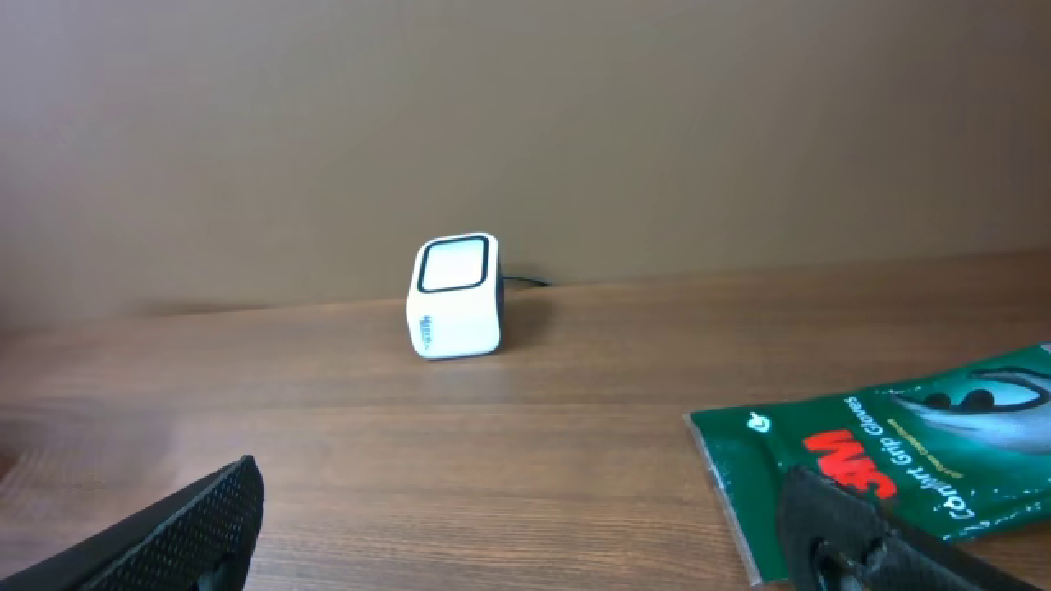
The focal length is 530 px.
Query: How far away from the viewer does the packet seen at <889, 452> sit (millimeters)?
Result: 311 millimeters
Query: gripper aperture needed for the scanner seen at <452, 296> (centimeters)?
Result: 9.2 centimeters
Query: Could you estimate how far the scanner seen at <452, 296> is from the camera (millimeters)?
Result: 511 millimeters
